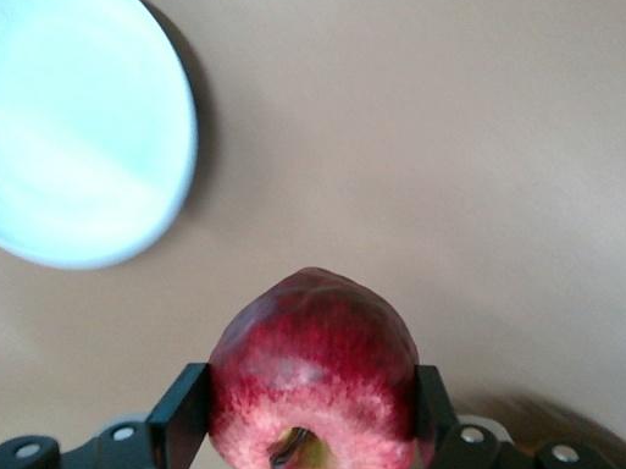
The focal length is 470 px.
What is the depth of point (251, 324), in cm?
14.0
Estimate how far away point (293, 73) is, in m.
0.301
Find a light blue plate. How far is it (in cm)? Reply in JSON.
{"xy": [72, 116], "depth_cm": 31.6}
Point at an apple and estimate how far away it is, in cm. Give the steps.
Pixel: (314, 364)
Edges: (212, 389), (414, 389)
Size in pixels = 414 - 212 = 202 px
Real size ≈ 5.9 cm
Distance = focal length × real size / size in pixels = 470 × 5.9 / 202 = 13.7 cm
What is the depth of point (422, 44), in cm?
28.9
